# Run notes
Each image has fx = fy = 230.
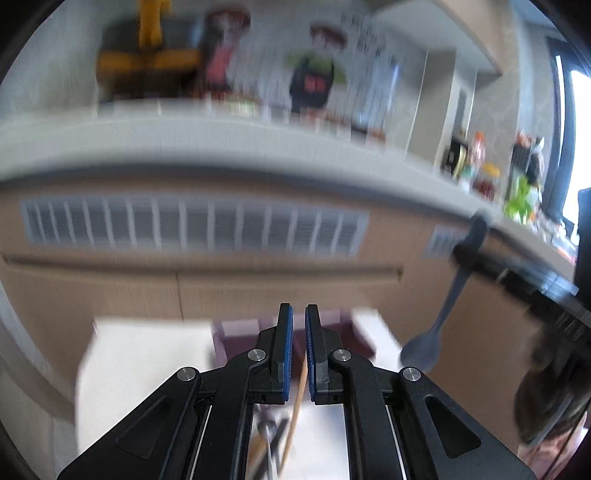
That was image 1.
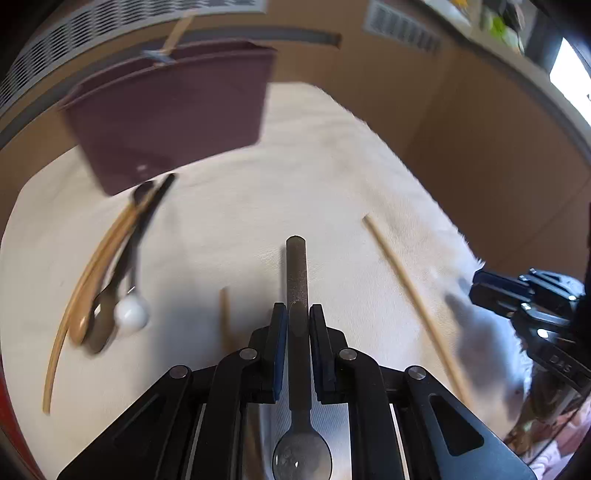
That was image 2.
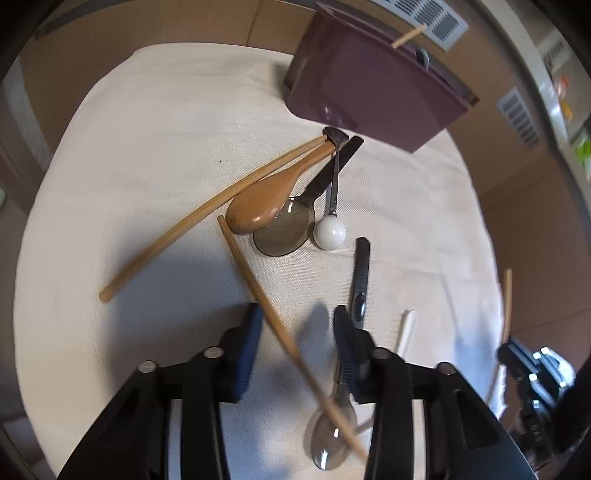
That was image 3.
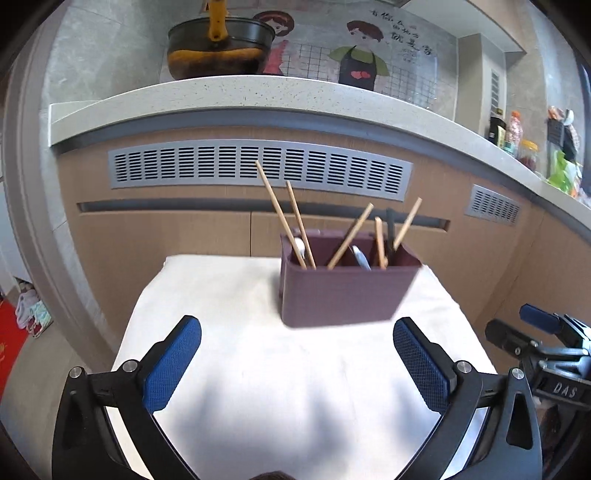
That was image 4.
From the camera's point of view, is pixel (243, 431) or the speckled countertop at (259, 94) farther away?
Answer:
speckled countertop at (259, 94)
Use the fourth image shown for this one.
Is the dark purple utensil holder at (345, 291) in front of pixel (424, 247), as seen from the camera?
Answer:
yes
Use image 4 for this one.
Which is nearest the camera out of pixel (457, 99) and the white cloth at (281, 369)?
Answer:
white cloth at (281, 369)
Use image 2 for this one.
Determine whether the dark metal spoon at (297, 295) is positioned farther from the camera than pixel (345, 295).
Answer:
no
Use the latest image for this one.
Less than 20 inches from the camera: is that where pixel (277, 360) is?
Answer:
yes
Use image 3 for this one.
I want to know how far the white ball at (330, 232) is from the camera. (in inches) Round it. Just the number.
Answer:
5
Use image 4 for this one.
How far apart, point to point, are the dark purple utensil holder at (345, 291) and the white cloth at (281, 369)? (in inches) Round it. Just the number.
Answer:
5
